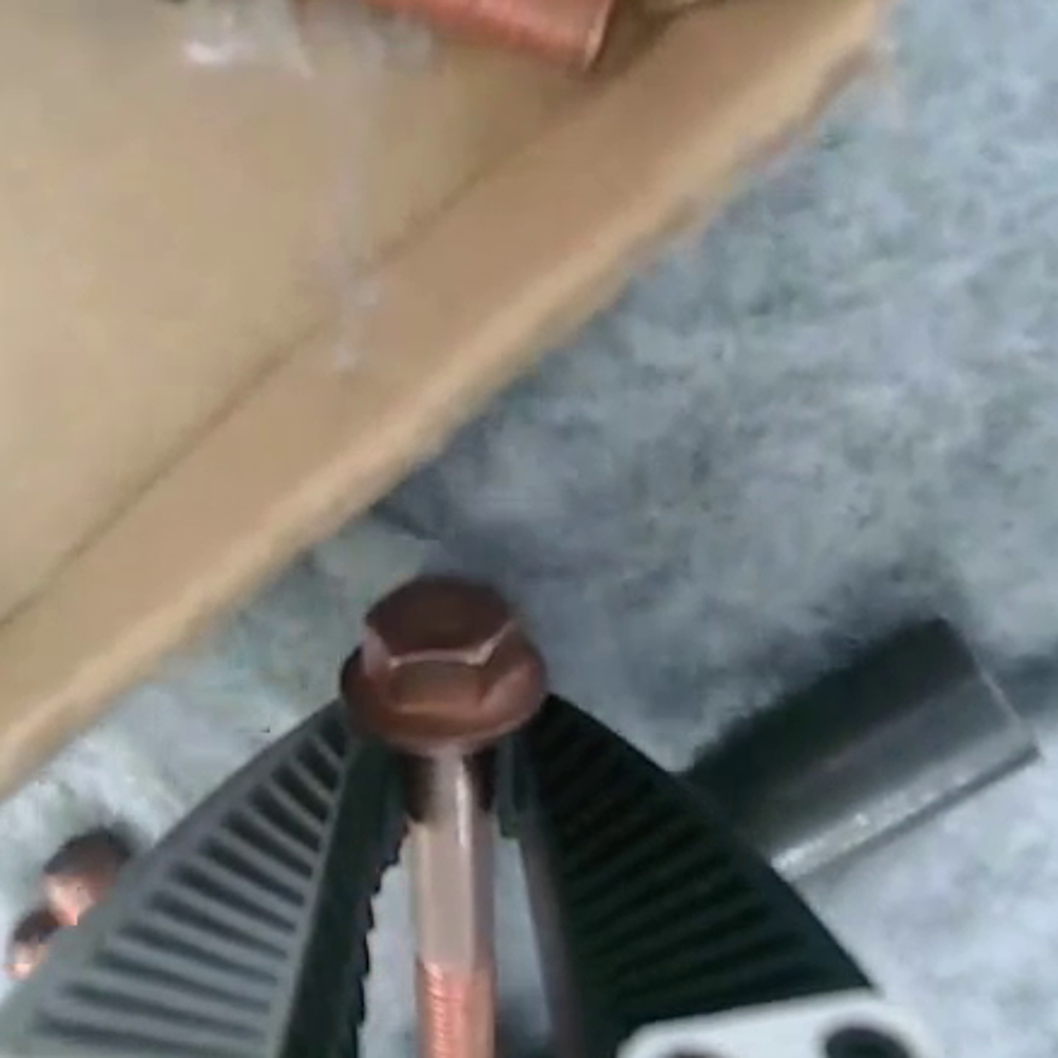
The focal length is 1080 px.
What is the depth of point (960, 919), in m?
0.132
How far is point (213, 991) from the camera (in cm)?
8.4
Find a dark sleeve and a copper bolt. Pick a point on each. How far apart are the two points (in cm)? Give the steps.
Dark sleeve: pixel (878, 738), depth ≈ 11.4 cm
Copper bolt: pixel (451, 844), depth ≈ 11.5 cm
Gap in the image plane ≈ 4.6 cm
Depth gap = 11.5 − 11.4 = 0.1 cm
Total distance = √(gap in the image plane² + depth gap²) = √(4.6² + 0.1²) = 4.6 cm
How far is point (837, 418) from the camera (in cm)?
10.3
